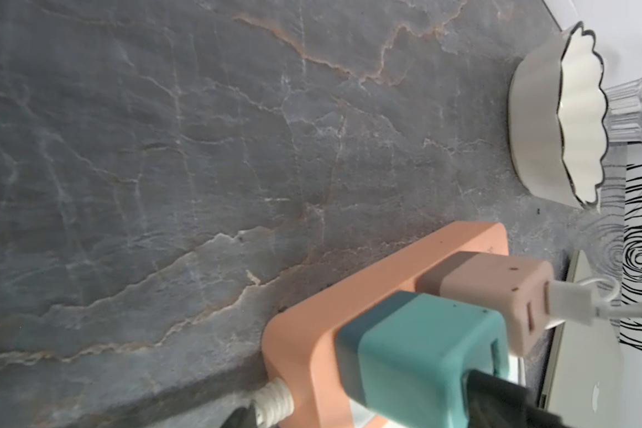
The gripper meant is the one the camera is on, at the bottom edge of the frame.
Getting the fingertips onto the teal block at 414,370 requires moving 1.5 centimetres to the right, 0.3 centimetres up and 1.3 centimetres forward.
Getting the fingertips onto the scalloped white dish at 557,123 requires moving 14.0 centimetres to the right, 2.2 centimetres up and 19.8 centimetres forward.
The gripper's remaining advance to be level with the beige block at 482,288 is 5.4 centimetres.
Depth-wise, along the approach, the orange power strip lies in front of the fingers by 3.7 centimetres.
